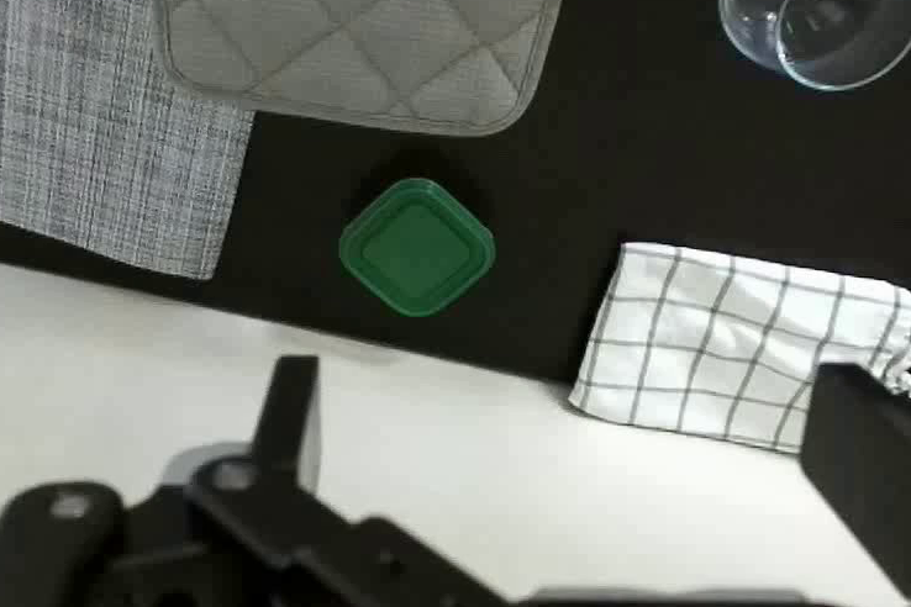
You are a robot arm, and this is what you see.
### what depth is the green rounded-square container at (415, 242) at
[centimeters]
Approximately 62.1 cm.

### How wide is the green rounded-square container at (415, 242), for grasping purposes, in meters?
That'd be about 0.092 m.

